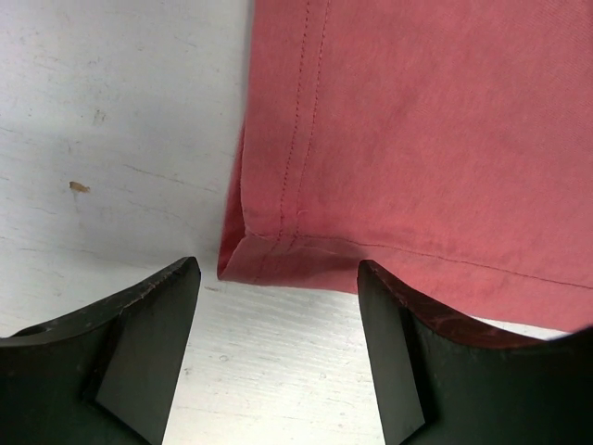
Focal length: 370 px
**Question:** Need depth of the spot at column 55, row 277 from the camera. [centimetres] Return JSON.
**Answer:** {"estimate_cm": 15.5}

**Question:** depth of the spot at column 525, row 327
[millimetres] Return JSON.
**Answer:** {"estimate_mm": 187}

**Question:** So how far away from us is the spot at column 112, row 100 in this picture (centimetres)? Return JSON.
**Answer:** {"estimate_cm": 12.3}

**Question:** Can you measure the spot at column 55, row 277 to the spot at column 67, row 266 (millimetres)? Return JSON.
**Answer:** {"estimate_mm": 9}

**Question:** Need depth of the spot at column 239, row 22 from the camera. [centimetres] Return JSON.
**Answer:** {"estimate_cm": 11.5}

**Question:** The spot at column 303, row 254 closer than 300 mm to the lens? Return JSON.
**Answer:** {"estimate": true}

